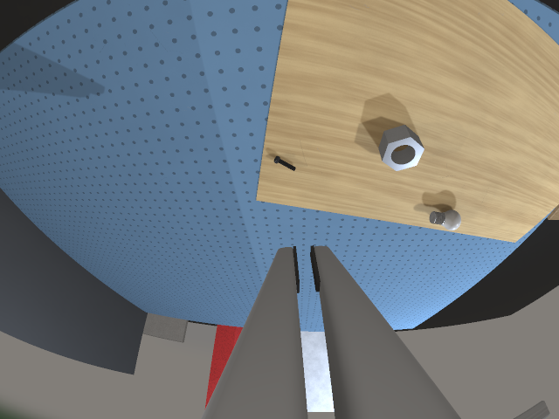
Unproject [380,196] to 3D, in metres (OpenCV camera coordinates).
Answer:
(0.104, -0.013, 0.262)

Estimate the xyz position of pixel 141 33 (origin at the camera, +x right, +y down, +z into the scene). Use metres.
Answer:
(-0.098, -0.125, 0.143)

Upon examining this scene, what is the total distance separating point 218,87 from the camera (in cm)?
18.1

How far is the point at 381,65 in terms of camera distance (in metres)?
0.156

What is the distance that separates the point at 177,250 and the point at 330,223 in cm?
24.3

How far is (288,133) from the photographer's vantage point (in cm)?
21.2

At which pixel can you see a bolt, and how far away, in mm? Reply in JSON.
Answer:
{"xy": [284, 163], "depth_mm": 232}

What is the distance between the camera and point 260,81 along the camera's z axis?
0.578 feet

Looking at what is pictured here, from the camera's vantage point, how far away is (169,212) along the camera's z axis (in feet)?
1.035

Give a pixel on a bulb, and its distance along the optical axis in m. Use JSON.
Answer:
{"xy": [446, 219], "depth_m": 0.256}

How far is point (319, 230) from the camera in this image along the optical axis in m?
0.319

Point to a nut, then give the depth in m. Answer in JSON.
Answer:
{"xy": [402, 155], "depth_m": 0.209}

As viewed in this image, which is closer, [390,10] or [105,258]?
[390,10]

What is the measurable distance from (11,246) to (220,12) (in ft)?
1.847

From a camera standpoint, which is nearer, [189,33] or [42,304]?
[189,33]

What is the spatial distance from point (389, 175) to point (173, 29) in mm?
218

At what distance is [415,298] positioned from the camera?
50.5 centimetres

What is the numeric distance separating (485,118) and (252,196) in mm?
238

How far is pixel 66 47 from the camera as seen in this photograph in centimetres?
14.2

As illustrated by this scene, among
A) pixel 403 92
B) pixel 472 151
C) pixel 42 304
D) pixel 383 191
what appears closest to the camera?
pixel 403 92
